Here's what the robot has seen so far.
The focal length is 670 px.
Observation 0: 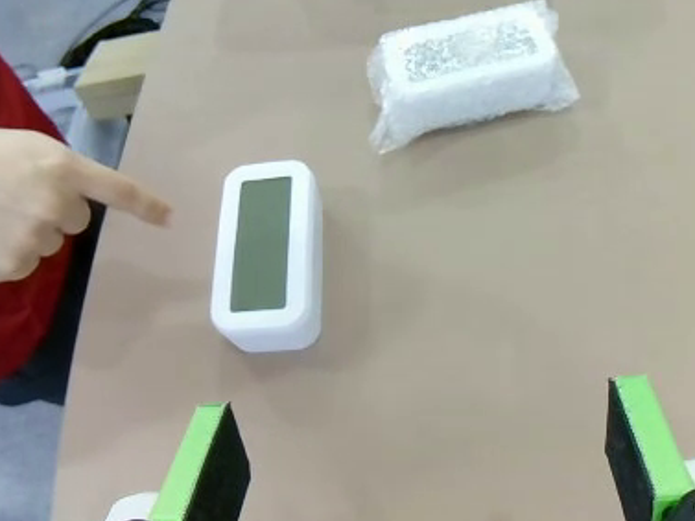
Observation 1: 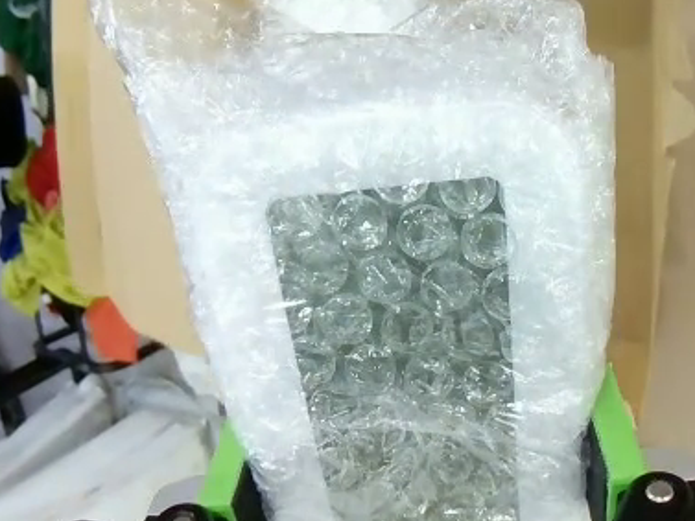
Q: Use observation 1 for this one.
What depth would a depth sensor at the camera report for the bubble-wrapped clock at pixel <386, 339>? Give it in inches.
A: About 4 inches
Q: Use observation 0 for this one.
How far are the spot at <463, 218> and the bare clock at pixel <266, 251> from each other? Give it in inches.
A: About 6 inches
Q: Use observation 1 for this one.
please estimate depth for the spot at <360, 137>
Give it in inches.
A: About 4 inches
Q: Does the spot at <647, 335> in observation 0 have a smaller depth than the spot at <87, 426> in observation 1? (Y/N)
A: Y
